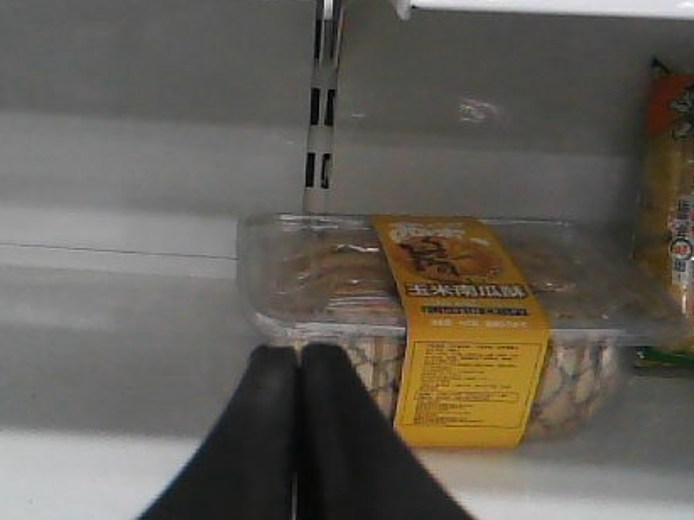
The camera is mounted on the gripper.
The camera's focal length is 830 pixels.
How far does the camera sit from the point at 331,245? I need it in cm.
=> Maybe 51.4 centimeters.
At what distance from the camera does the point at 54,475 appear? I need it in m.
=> The depth is 0.439 meters.
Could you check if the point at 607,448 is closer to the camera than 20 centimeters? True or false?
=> False
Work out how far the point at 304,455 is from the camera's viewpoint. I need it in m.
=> The depth is 0.097 meters.
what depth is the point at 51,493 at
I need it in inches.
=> It's about 16.8 inches away.
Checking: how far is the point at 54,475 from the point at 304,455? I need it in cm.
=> Estimated: 38.3 centimeters.
